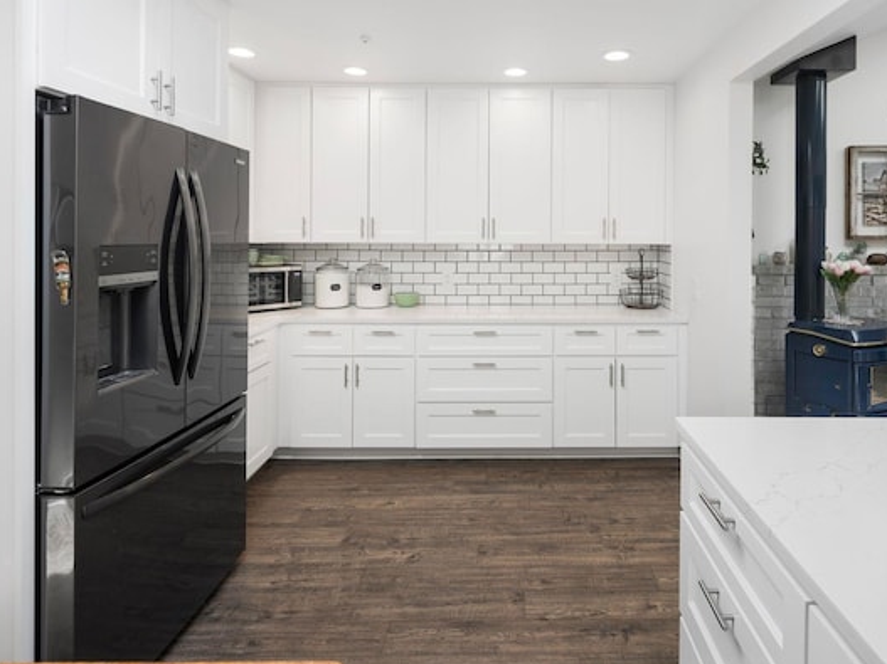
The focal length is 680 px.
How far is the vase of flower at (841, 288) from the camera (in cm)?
356.2
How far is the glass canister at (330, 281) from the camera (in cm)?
462.1
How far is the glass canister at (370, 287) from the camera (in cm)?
469.1
